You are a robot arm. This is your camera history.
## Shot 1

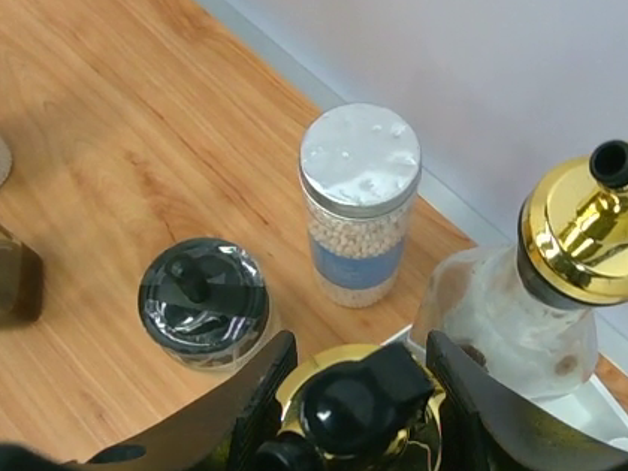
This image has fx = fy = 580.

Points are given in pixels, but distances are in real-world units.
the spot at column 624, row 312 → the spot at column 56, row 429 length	37.8 centimetres.
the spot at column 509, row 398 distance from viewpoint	9.5 centimetres.
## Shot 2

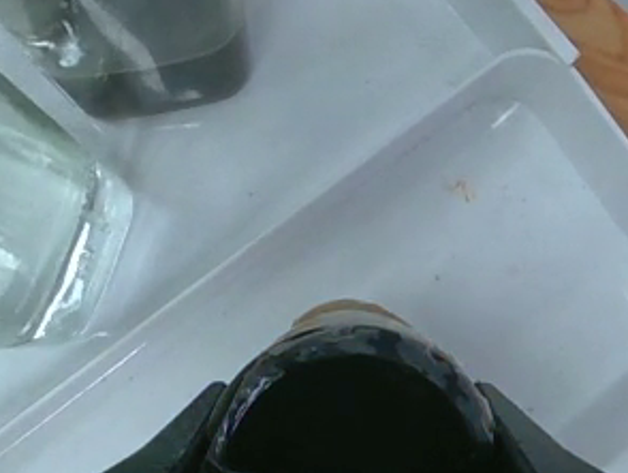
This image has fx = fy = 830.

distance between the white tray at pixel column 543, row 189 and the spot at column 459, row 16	5.9 centimetres.
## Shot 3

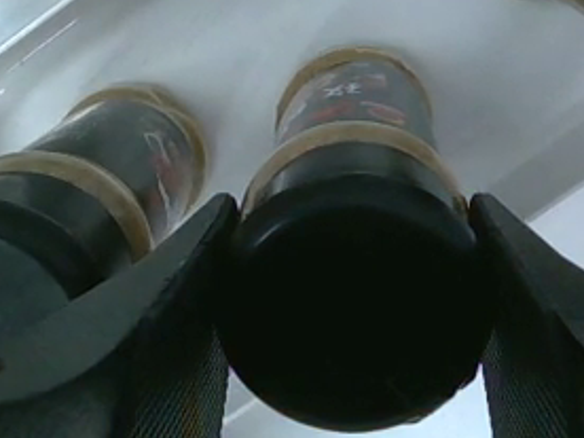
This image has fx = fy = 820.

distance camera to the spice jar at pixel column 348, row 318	11.2 centimetres.
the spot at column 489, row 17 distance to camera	20.6 centimetres.
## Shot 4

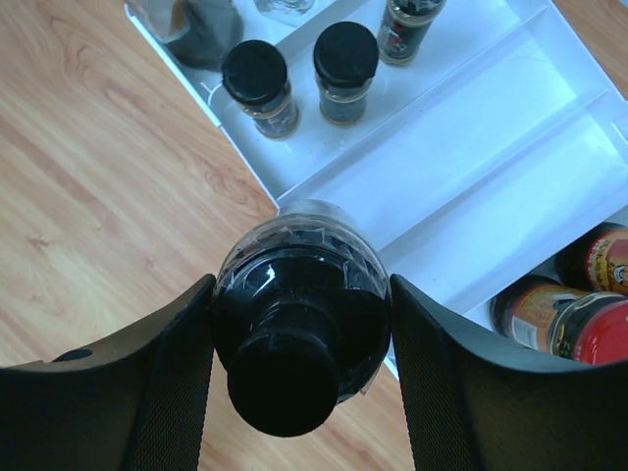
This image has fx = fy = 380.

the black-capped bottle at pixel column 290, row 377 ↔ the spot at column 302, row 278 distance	3.2 centimetres.
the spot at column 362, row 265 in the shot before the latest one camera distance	10.9 centimetres.
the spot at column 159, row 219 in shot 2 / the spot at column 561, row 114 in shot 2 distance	12.0 centimetres.
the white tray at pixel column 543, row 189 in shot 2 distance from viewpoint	24.8 centimetres.
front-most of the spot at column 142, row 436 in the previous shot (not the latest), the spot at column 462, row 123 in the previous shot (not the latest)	The spot at column 142, row 436 in the previous shot (not the latest).
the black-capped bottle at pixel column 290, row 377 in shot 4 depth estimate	8.5 centimetres.
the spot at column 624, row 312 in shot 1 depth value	36.9 centimetres.
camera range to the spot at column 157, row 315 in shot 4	10.1 centimetres.
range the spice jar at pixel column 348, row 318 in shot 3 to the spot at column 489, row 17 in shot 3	12.2 centimetres.
